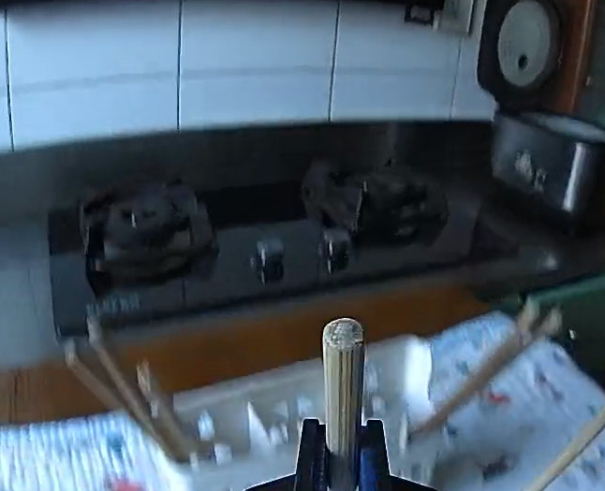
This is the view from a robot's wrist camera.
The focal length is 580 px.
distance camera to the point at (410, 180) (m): 1.075
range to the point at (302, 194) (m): 1.137
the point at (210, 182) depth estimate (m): 1.155
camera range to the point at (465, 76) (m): 1.332
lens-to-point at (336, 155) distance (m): 1.249
